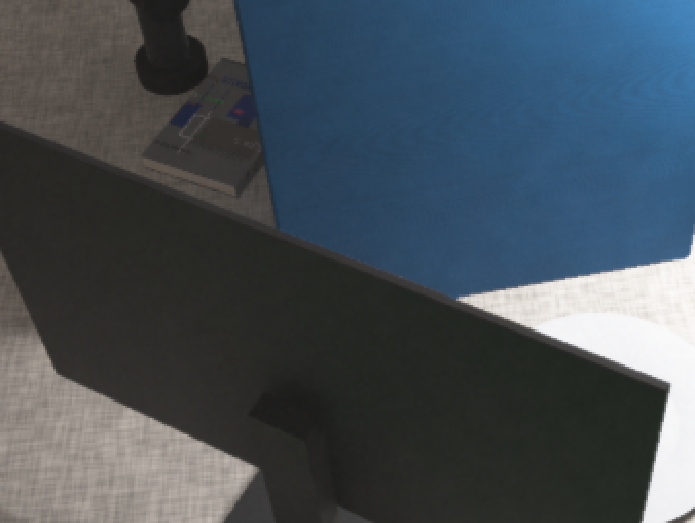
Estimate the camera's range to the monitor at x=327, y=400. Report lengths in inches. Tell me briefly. Depth: 38.4 inches.
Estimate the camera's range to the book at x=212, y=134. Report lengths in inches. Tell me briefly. Depth: 62.6 inches.
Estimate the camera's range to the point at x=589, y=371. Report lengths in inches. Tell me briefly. Depth: 30.0 inches.
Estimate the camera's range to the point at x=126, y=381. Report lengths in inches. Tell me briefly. Depth: 45.6 inches.
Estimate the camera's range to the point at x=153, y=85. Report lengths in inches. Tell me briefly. Depth: 65.5 inches.
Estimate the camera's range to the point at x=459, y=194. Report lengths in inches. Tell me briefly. Depth: 50.5 inches.
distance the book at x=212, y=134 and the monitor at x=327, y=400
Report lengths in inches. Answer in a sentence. The distance is about 27.2 inches.
